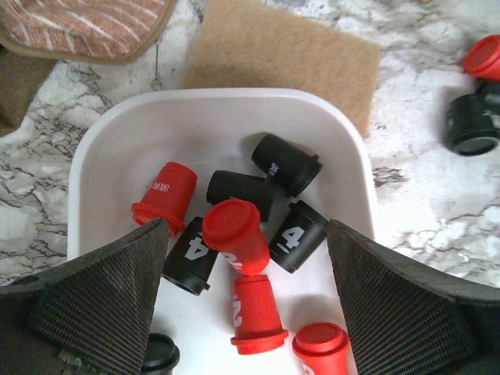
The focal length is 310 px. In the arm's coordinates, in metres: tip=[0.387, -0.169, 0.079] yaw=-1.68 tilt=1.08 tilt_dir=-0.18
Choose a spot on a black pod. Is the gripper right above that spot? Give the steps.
Black pod: at (188, 265)
Spot straight below the gripper: (233, 228)
Gap right in the image ≈ -0.025 m
Gap up in the image ≈ -0.021 m
Image right, in the arm's axes = (cos(yaw), sin(yaw)) = (cos(-1.68), sin(-1.68)) = (-0.109, -0.994)
Image up, in the arm's axes = (-sin(yaw), cos(yaw)) = (0.994, -0.109)
Move = gap right × image right + gap up × image up = -0.025 × (-0.109, -0.994) + (-0.021) × (0.994, -0.109) = (-0.018, 0.027) m
Target = tip + move = (0.387, -0.169) + (-0.018, 0.027) = (0.369, -0.142) m
Distance to move = √((-0.018)² + 0.027²) = 0.032 m
Lined up (within 0.02 m)? 0.032 ≥ 0.02, so no
